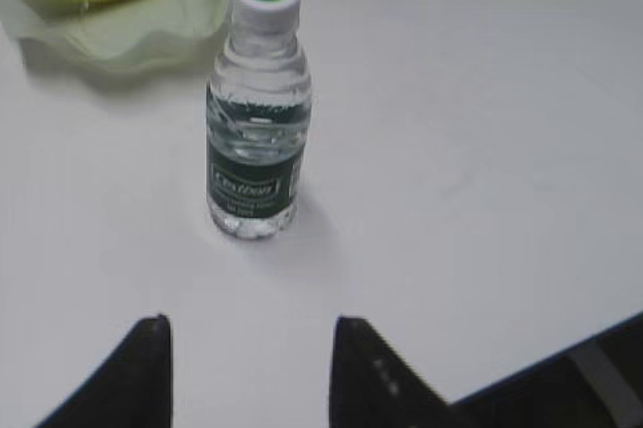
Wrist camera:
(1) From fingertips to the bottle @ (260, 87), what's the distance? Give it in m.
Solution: 0.226 m in a straight line.
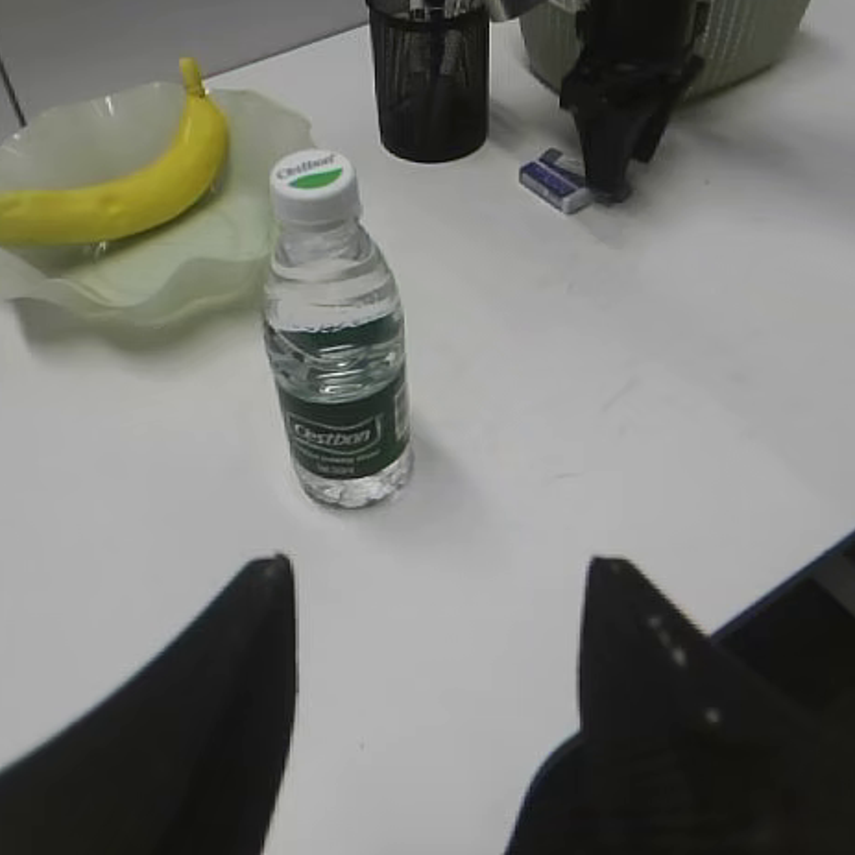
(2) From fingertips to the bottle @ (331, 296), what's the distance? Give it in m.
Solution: 0.241 m in a straight line.
